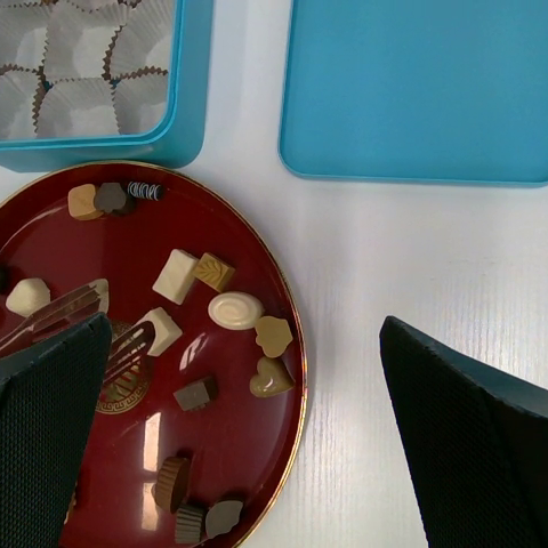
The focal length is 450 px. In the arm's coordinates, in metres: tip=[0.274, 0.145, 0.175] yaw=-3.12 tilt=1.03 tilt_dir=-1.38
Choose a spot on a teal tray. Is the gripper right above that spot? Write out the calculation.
Teal tray: pixel (459, 91)
Where the gripper would land: (311, 329)
Error right in the image ~ 0.101 m
Error up in the image ~ 0.158 m
Image right, in the arm's axes = (cos(yaw), sin(yaw)) = (cos(-3.12), sin(-3.12)) = (-1.000, -0.022)
Image up, in the arm's axes = (-sin(yaw), cos(yaw)) = (0.022, -1.000)
Move = error right * image right + error up * image up = 0.101 * (-1.000, -0.022) + 0.158 * (0.022, -1.000) = (-0.098, -0.160) m
Goal = tip + move = (0.274, 0.145) + (-0.098, -0.160) = (0.176, -0.015) m
Length of the move = sqrt((-0.098)**2 + (-0.160)**2) = 0.188 m
Lined up (within 0.02 m)? 0.188 >= 0.02, so no
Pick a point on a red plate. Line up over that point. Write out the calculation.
Red plate: pixel (241, 440)
Where the gripper would land: (311, 329)
Error right in the image ~ -0.049 m
Error up in the image ~ -0.076 m
Image right, in the arm's axes = (cos(yaw), sin(yaw)) = (cos(-3.12), sin(-3.12)) = (-1.000, -0.022)
Image up, in the arm's axes = (-sin(yaw), cos(yaw)) = (0.022, -1.000)
Move = error right * image right + error up * image up = -0.049 * (-1.000, -0.022) + (-0.076) * (0.022, -1.000) = (0.047, 0.077) m
Goal = tip + move = (0.274, 0.145) + (0.047, 0.077) = (0.321, 0.222) m
Length of the move = sqrt(0.047**2 + 0.077**2) = 0.090 m
Lined up before moving (within 0.02 m)? 0.090 >= 0.02, so no
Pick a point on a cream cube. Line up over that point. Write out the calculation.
Cream cube: pixel (175, 280)
Where the gripper would land: (311, 329)
Error right in the image ~ -0.093 m
Error up in the image ~ 0.034 m
Image right, in the arm's axes = (cos(yaw), sin(yaw)) = (cos(-3.12), sin(-3.12)) = (-1.000, -0.022)
Image up, in the arm's axes = (-sin(yaw), cos(yaw)) = (0.022, -1.000)
Move = error right * image right + error up * image up = -0.093 * (-1.000, -0.022) + 0.034 * (0.022, -1.000) = (0.094, -0.032) m
Goal = tip + move = (0.274, 0.145) + (0.094, -0.032) = (0.368, 0.113) m
Length of the move = sqrt(0.094**2 + (-0.032)**2) = 0.099 m
Lined up before moving (within 0.02 m)? 0.099 >= 0.02, so no
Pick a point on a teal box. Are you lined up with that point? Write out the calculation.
Teal box: pixel (172, 143)
Where the gripper would land: (311, 329)
Error right in the image ~ -0.087 m
Error up in the image ~ 0.125 m
Image right, in the arm's axes = (cos(yaw), sin(yaw)) = (cos(-3.12), sin(-3.12)) = (-1.000, -0.022)
Image up, in the arm's axes = (-sin(yaw), cos(yaw)) = (0.022, -1.000)
Move = error right * image right + error up * image up = -0.087 * (-1.000, -0.022) + 0.125 * (0.022, -1.000) = (0.090, -0.123) m
Goal = tip + move = (0.274, 0.145) + (0.090, -0.123) = (0.364, 0.022) m
Length of the move = sqrt(0.090**2 + (-0.123)**2) = 0.152 m
Lined up (within 0.02 m)? 0.152 >= 0.02, so no
